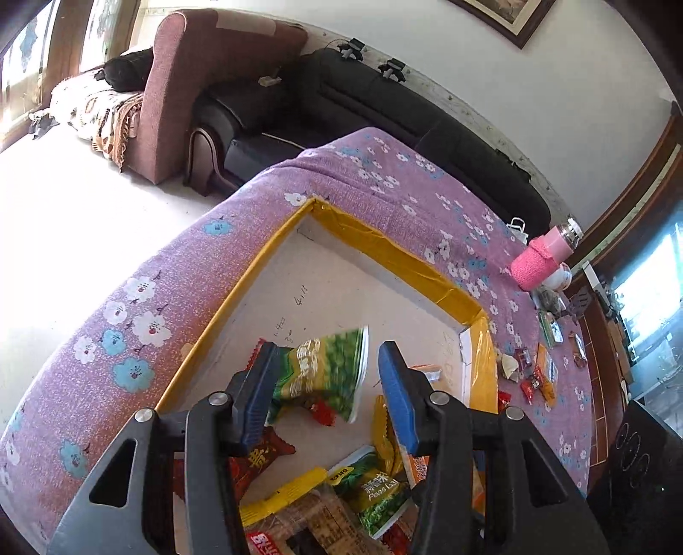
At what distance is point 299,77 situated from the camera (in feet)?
3.784

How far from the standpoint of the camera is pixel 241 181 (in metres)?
1.096

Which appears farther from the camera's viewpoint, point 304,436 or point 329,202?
point 329,202

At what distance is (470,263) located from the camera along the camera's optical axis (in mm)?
365

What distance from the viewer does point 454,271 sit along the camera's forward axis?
34.6 centimetres

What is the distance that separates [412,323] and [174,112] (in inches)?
49.31

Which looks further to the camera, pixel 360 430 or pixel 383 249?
pixel 383 249

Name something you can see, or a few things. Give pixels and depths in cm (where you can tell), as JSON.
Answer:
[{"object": "yellow-rimmed box", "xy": [384, 252], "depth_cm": 24.6}, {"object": "green pea packet", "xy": [326, 374]}]

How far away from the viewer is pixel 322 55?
109.1 cm

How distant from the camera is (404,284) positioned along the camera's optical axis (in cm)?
26.0

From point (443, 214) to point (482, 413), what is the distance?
452 mm

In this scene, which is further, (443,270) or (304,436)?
(443,270)

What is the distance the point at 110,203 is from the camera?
0.951m

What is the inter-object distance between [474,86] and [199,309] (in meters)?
1.780

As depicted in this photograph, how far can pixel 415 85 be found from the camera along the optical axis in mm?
1214

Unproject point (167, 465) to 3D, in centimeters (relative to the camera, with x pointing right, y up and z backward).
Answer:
(-5.1, -5.8, -5.6)

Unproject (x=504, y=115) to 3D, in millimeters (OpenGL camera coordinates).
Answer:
(1083, 1017, -1110)

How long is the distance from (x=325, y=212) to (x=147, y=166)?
4.336ft
